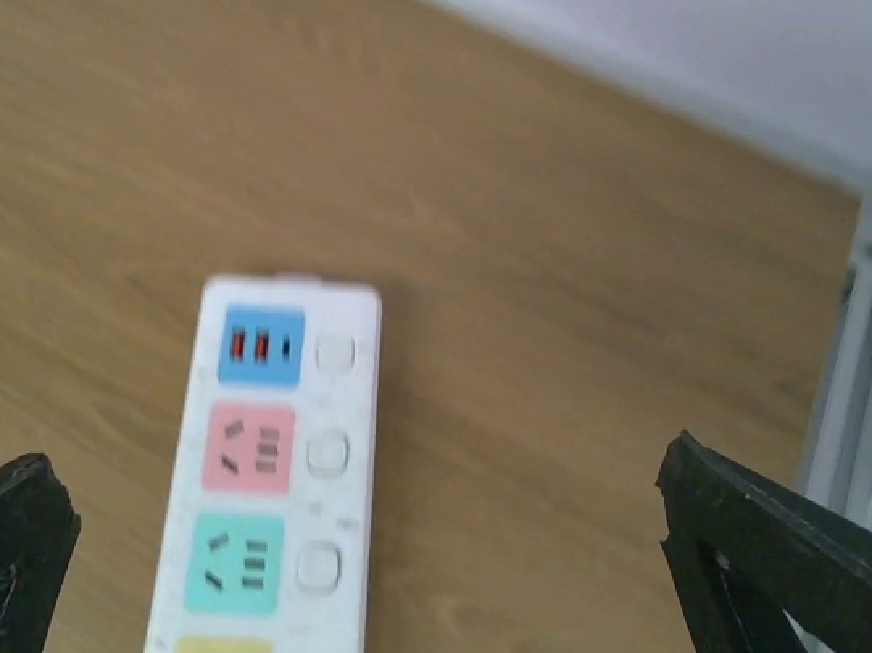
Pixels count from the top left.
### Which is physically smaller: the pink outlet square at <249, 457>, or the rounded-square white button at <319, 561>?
rounded-square white button

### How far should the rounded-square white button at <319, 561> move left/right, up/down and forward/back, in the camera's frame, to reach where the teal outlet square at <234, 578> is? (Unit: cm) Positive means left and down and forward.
[3.1, 0.4, -0.4]

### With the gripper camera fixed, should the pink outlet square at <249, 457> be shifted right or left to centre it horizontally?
right

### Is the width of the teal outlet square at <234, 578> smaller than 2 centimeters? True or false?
False

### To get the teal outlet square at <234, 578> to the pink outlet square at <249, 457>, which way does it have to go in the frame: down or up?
up

